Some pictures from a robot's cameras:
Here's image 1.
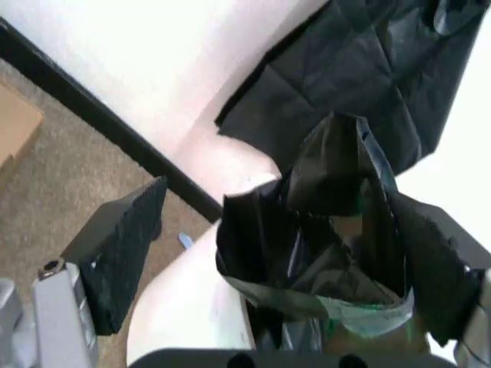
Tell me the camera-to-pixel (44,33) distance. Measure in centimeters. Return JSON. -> {"answer_cm": 37.4}
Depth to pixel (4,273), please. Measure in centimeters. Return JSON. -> {"answer_cm": 31.2}
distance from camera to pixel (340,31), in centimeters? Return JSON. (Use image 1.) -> {"answer_cm": 31.5}
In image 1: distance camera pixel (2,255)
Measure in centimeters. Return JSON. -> {"answer_cm": 31.6}
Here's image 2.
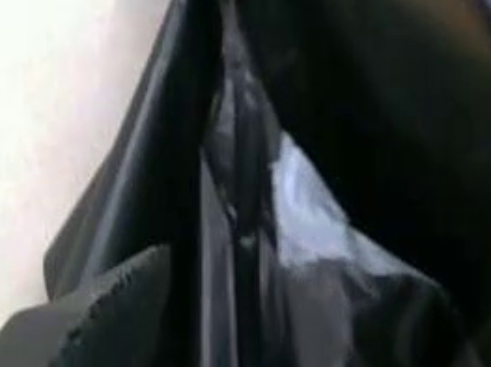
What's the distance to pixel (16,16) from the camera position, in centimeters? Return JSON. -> {"answer_cm": 31.4}
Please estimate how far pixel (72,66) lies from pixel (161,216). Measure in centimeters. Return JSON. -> {"answer_cm": 7.8}
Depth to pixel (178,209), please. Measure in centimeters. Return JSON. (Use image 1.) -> {"answer_cm": 56.7}
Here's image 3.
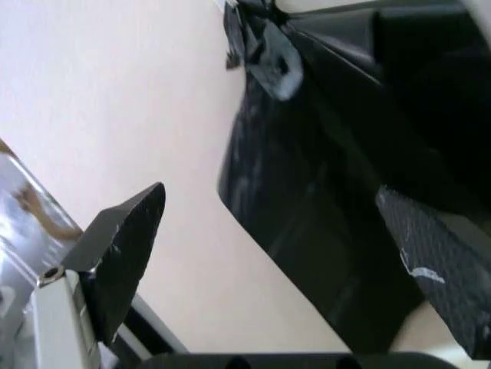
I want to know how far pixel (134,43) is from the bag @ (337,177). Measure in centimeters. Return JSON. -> {"answer_cm": 31.8}
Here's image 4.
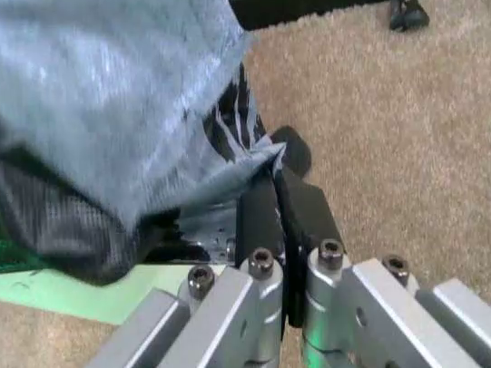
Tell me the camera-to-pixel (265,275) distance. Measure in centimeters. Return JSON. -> {"answer_cm": 8.5}
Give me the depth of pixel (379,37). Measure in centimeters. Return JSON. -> {"answer_cm": 41.7}
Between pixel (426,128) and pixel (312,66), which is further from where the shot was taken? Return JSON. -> {"answer": "pixel (312,66)"}
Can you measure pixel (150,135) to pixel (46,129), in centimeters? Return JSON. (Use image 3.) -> {"answer_cm": 27.6}
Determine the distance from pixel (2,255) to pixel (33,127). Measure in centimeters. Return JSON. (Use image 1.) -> {"answer_cm": 13.2}
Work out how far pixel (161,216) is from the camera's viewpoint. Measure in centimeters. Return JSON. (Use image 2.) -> {"answer_cm": 29.2}
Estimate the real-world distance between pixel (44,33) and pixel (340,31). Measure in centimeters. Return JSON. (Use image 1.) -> {"answer_cm": 43.4}
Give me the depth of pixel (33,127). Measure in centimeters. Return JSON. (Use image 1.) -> {"answer_cm": 33.8}
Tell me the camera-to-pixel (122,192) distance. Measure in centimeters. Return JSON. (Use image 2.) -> {"answer_cm": 28.6}
